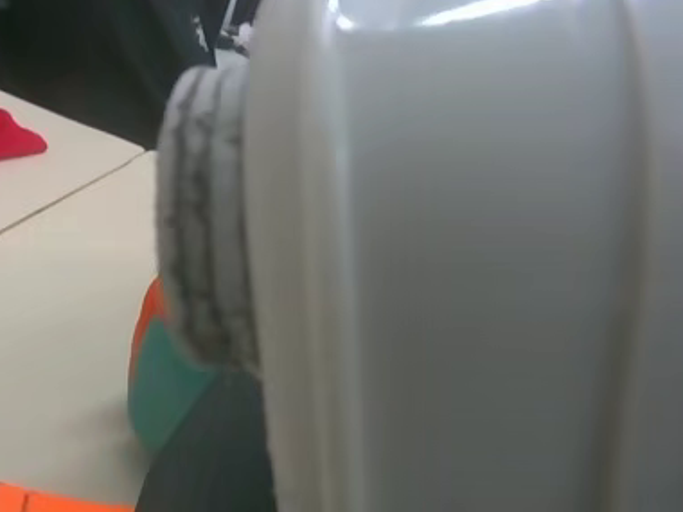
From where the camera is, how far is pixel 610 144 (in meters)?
0.049

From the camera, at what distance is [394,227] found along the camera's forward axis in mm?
49

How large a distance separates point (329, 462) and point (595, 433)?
0.066 feet

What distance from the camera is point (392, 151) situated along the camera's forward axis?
0.161 feet

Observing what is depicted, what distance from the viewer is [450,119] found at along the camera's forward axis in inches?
1.94

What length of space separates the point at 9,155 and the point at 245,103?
61.4cm

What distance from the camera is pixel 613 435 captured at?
0.173 ft

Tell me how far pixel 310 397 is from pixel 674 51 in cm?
3.6

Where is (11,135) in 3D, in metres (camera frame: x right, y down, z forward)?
(-0.284, -0.104, 0.604)

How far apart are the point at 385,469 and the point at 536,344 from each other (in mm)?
15

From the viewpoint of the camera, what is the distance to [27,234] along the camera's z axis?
0.500m

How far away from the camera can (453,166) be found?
4.9 centimetres

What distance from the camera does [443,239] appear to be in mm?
49

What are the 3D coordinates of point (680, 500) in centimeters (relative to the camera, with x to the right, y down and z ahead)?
(2.6, 1.9, 5.4)

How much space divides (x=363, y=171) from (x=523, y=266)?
1.3 centimetres

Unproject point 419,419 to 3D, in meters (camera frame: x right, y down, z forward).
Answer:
(0.006, 0.012, 0.052)

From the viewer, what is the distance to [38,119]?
2.295 ft
